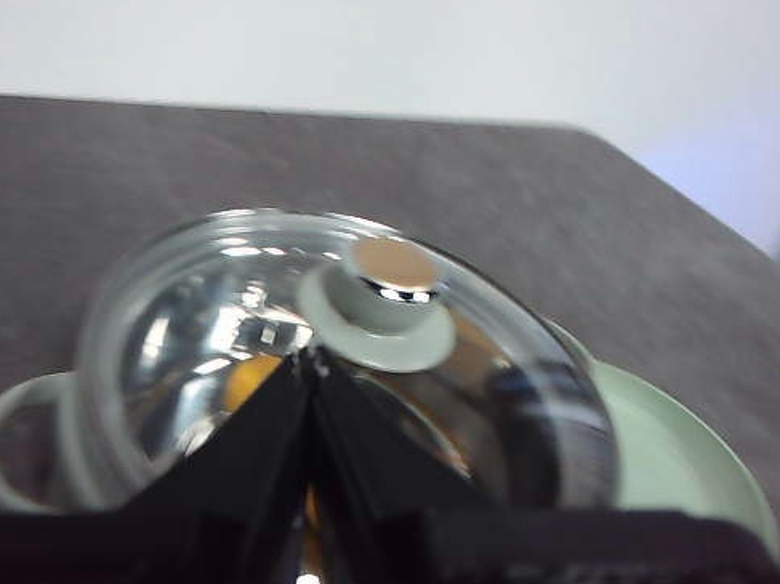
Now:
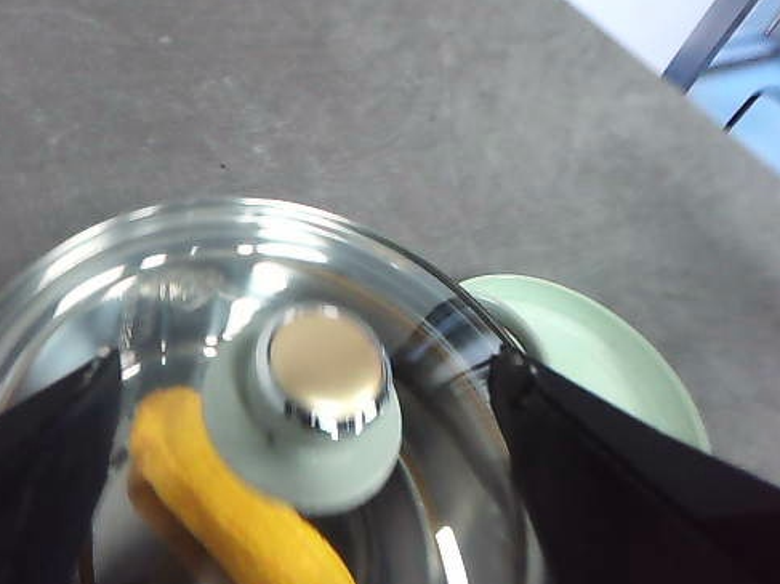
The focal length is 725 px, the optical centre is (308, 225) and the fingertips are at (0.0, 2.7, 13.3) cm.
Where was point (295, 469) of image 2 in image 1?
[364, 339]
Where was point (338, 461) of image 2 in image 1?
[396, 341]
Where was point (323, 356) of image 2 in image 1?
[392, 261]
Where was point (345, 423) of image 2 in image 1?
[405, 294]
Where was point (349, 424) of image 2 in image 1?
[408, 295]
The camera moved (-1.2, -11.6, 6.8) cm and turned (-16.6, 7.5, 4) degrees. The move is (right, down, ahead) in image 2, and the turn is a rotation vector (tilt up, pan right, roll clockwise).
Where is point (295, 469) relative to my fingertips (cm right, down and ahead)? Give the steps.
Match in image 1: (364, 339)
Lens distortion: small
Without the rotation = (364, 339) rotated by (16.6, -7.5, -4) degrees = (269, 126)
Parallax in y = 126 − 469 = -343 px
Pixels from centre = 126 − 225 = -99 px
Depth = (focal length × move down − pixels from centre × move ahead) ÷ parallax = (725 × (-11.6) − (-99) × 6.8) ÷ (-343) = (-8410 − (-673.2)) ÷ (-343) = -7736.8 ÷ (-343) = 22.6 cm
Right of the camera = (x − centre x) × depth ÷ focal length = (295 − 308) × 22.6 ÷ 725 = -0.4 cm
Down from the camera = (y − centre y) × depth ÷ focal length = (469 − 225) × 22.6 ÷ 725 = 7.6 cm
Offset = (right, down, depth) − fingertips = (-0.4, 7.6, 22.6) − (0.0, 2.7, 13.3) = (-0.4, 4.9, 9.3) cm
Would closing now pinch that exact spot? no
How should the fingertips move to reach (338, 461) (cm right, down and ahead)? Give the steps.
Match in image 1: (396, 341)
Lens distortion: small
Without the rotation = (396, 341) rotated by (16.6, -7.5, -4) degrees = (300, 126)
Parallax in y = 126 − 461 = -335 px
Pixels from centre = 126 − 225 = -99 px
Depth = (focal length × move down − pixels from centre × move ahead) ÷ parallax = (725 × (-11.6) − (-99) × 6.8) ÷ (-335) = (-8410 − (-673.2)) ÷ (-335) = -7736.8 ÷ (-335) = 23.1 cm
Right of the camera = (x − centre x) × depth ÷ focal length = (338 − 308) × 23.1 ÷ 725 = 1.0 cm
Down from the camera = (y − centre y) × depth ÷ focal length = (461 − 225) × 23.1 ÷ 725 = 7.5 cm
Offset = (right, down, depth) − fingertips = (1.0, 7.5, 23.1) − (0.0, 2.7, 13.3) = (1.0, 4.8, 9.8) cm
Would closing now pinch that exact spot? no
